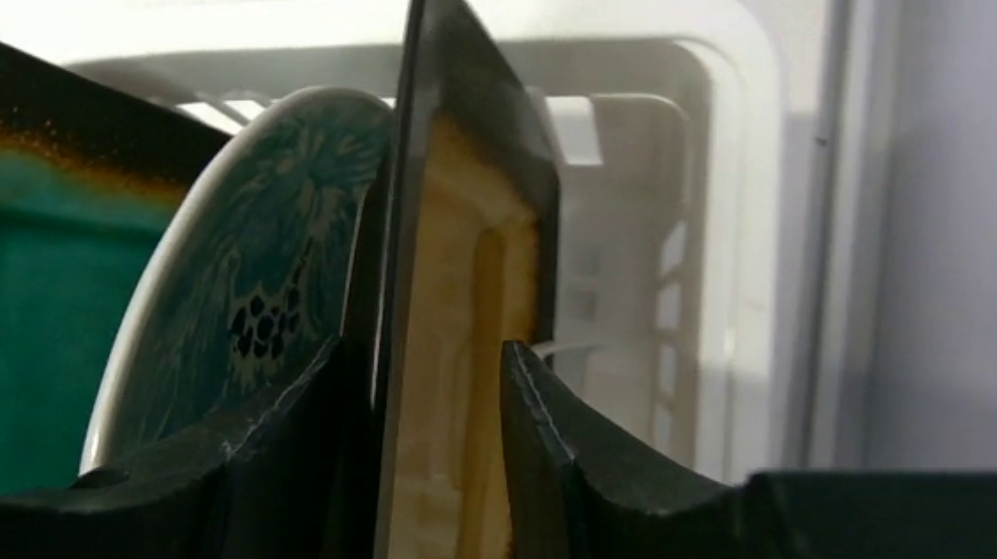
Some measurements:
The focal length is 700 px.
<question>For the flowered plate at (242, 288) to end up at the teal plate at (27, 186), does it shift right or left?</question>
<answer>Left</answer>
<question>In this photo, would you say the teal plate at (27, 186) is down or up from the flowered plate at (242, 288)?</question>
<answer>Up</answer>
